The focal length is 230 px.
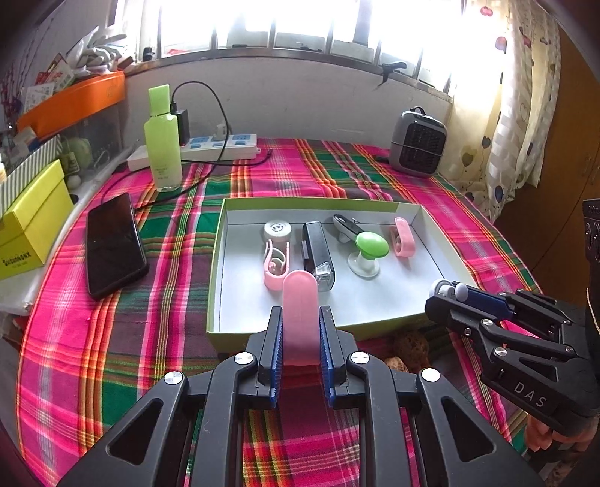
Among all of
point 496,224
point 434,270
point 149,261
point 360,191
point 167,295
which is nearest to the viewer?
point 167,295

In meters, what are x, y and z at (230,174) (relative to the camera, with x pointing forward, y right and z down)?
(0.329, -0.107, -0.123)

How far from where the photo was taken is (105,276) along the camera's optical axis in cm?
16.7

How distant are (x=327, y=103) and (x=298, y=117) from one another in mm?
86

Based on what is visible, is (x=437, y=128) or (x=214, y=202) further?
(x=437, y=128)

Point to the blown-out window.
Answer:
(300,22)

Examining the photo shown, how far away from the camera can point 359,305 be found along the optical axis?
19.4 cm

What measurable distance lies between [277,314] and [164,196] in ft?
0.887

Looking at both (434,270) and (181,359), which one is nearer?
(181,359)

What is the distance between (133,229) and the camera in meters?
0.212

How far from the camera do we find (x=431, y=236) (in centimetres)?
25.0

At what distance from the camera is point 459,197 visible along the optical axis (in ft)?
1.317

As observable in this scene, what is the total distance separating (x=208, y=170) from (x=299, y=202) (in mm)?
195

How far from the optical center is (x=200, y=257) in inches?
8.32

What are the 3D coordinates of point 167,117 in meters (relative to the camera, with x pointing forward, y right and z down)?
(0.225, -0.172, -0.178)

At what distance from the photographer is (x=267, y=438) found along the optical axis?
4.49 inches

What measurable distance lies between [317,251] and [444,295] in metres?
0.109

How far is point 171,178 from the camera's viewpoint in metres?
0.278
